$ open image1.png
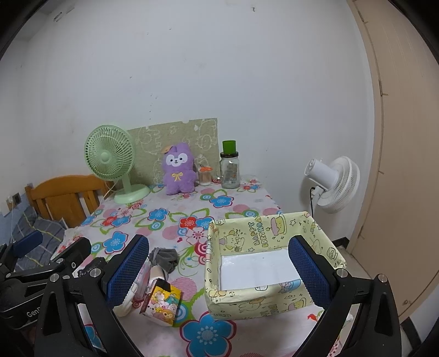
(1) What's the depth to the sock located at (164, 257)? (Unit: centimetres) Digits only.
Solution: 30.0
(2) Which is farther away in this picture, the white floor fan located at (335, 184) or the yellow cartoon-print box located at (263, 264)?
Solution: white floor fan
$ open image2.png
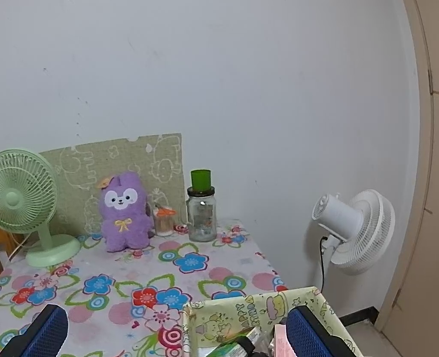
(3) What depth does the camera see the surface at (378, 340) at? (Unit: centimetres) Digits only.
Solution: 104.8
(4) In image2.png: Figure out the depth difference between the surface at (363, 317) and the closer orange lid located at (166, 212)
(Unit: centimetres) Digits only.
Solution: 50.3
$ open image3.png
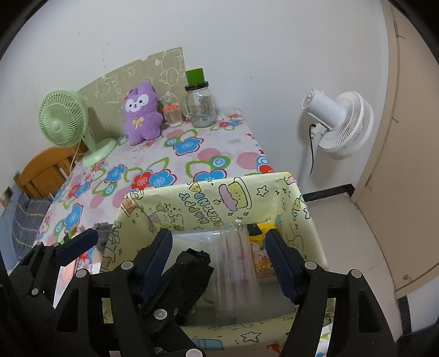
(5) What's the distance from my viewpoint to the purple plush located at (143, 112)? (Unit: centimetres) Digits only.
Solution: 46.6
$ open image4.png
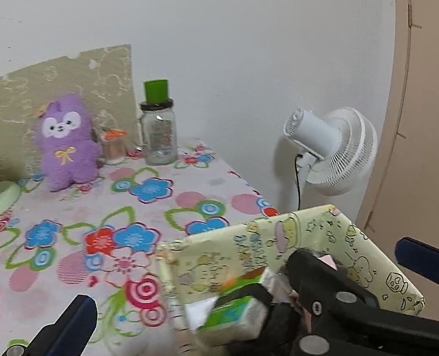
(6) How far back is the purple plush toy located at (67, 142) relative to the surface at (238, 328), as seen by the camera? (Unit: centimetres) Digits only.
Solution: 30.8
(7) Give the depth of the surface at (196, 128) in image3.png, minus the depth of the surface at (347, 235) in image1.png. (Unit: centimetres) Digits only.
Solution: -55.9
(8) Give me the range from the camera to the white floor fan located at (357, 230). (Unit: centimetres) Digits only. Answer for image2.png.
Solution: 73.9
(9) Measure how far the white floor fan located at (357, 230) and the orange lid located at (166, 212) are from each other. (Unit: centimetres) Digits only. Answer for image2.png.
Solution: 58.1
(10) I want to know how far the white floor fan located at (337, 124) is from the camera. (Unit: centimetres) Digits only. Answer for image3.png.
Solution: 45.3
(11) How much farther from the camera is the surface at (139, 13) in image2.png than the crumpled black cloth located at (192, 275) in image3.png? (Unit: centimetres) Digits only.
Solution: 51.0
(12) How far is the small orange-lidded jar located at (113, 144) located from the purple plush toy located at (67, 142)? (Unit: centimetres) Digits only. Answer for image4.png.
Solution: 11.3
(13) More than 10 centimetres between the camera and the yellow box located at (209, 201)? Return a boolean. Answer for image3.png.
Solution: true
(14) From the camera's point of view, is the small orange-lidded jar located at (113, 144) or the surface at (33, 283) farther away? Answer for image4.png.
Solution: small orange-lidded jar located at (113, 144)
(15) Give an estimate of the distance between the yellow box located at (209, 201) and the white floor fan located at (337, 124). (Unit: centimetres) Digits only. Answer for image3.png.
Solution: 56.0
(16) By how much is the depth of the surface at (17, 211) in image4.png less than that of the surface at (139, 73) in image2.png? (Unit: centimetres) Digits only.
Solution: 27.7
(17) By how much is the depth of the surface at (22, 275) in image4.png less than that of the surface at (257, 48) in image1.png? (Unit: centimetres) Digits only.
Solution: 30.0
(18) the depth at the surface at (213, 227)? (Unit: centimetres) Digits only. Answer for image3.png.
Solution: 21.7
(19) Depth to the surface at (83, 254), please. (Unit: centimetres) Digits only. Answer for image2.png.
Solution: 61.8
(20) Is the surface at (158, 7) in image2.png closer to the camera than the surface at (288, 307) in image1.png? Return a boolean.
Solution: false
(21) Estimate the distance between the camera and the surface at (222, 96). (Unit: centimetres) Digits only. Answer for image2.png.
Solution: 76.4
